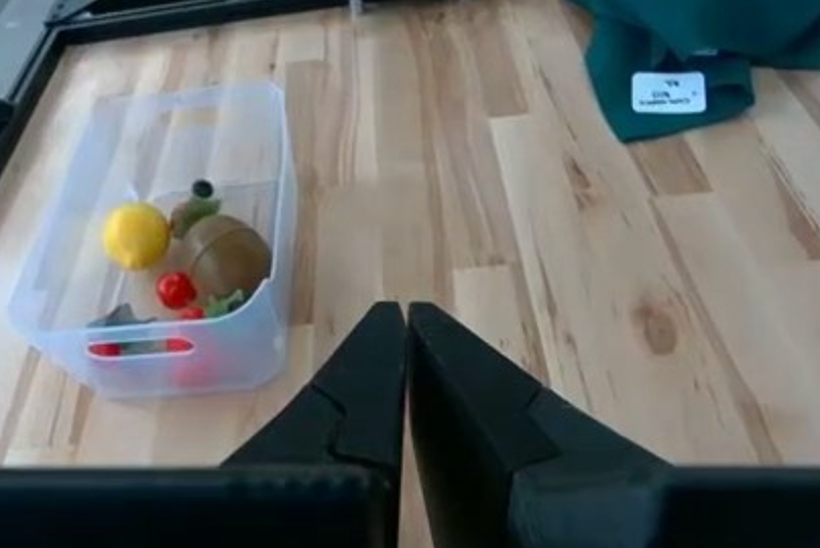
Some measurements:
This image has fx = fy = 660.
At a 0.024 metres opening, is the yellow lemon near column 135, row 233 narrow enough for the gripper fingers? Reply YES or NO. -> NO
With the gripper camera fixed, should the yellow lemon near column 135, row 233 be shifted right or left to centre it horizontally? -> right
